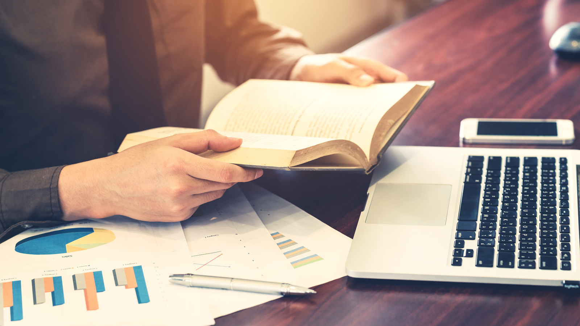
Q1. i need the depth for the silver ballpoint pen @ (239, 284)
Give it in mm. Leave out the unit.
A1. 579

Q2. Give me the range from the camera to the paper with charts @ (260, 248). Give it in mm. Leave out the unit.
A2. 628

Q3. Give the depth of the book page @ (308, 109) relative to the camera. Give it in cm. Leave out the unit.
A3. 74.9

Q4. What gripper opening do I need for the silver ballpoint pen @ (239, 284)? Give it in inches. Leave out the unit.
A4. 0.4

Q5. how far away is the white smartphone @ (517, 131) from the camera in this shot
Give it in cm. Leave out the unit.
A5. 78.3

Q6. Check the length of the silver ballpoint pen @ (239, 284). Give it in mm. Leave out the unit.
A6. 123

